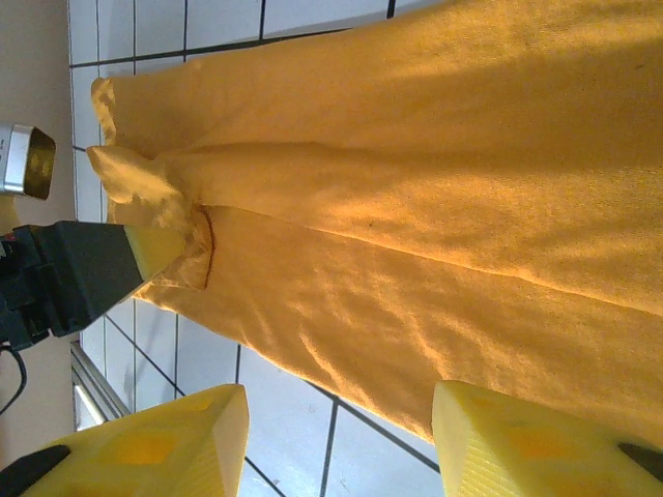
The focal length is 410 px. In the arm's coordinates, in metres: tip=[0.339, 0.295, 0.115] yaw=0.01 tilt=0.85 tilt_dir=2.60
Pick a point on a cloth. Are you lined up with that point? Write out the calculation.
Cloth: at (415, 199)
Where the gripper would land, going straight down: (508, 326)
Error right in the image ≈ -0.039 m
Error up in the image ≈ 0.052 m
Image right, in the arm's axes = (cos(yaw), sin(yaw)) = (cos(0.01), sin(0.01)) = (1.000, 0.010)
Image up, in the arm's axes = (-sin(yaw), cos(yaw)) = (-0.010, 1.000)
Move = error right × image right + error up × image up = -0.039 × (1.000, 0.010) + 0.052 × (-0.010, 1.000) = (-0.040, 0.052) m
Target = tip + move = (0.339, 0.295) + (-0.040, 0.052) = (0.299, 0.347) m
Length of the move = √((-0.040)² + 0.052²) = 0.066 m
Lined up (within 0.02 m)? 0.066 ≥ 0.02, so no
